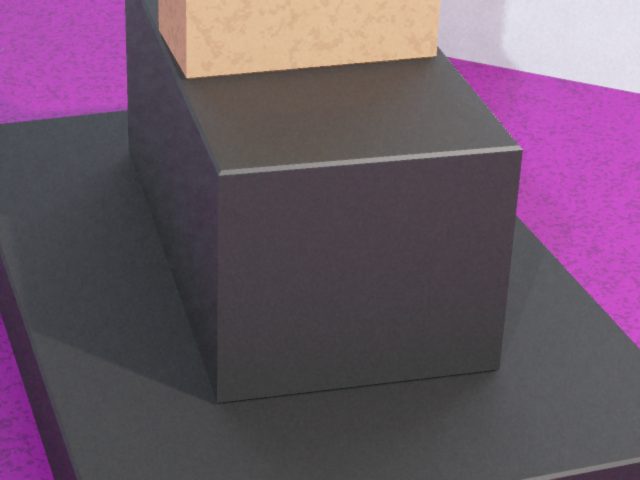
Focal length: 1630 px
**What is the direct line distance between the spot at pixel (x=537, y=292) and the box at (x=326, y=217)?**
about 90 mm

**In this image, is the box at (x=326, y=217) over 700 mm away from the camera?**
no

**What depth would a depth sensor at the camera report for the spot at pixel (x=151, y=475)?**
about 357 mm

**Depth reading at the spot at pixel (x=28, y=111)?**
about 579 mm

